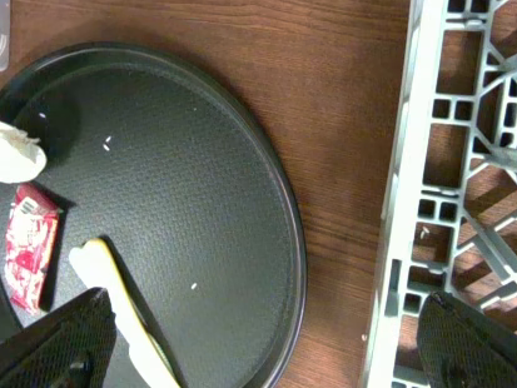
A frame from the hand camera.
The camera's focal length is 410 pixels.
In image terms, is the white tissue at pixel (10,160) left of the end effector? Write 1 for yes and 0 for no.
1
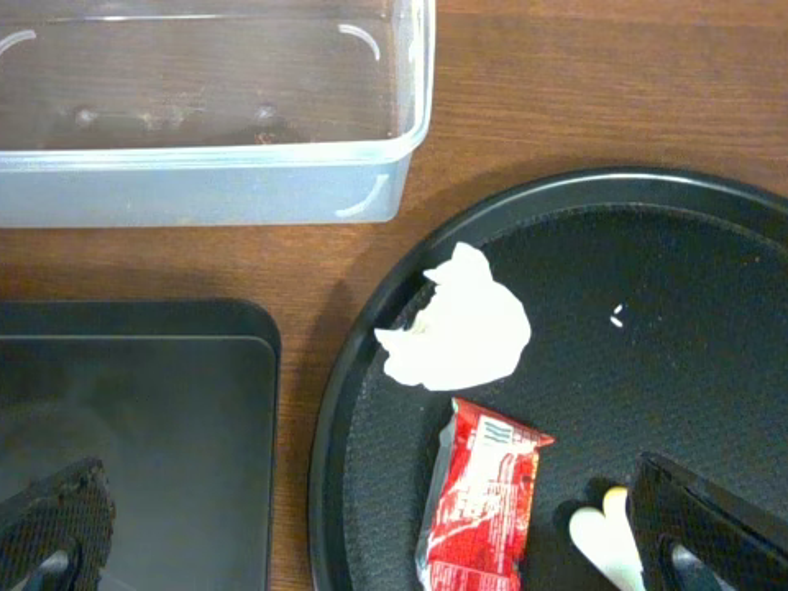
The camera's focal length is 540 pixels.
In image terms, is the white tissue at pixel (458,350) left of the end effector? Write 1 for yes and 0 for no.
0
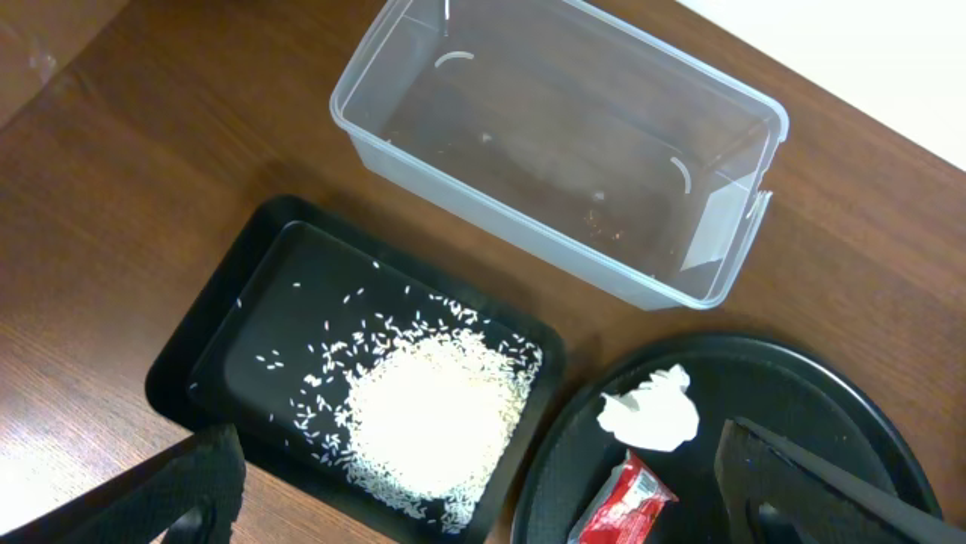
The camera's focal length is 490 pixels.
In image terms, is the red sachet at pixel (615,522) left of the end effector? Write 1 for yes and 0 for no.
0
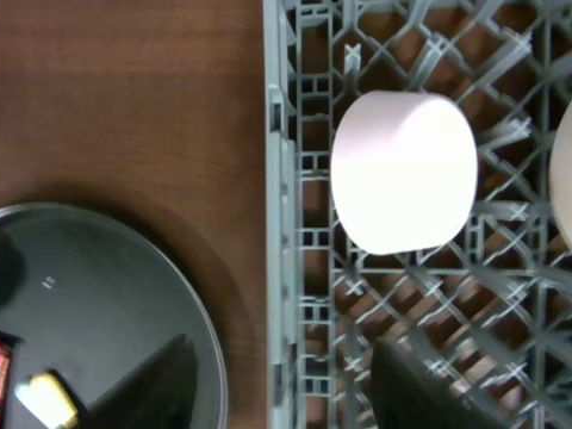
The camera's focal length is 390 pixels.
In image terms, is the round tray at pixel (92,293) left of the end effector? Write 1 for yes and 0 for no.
1
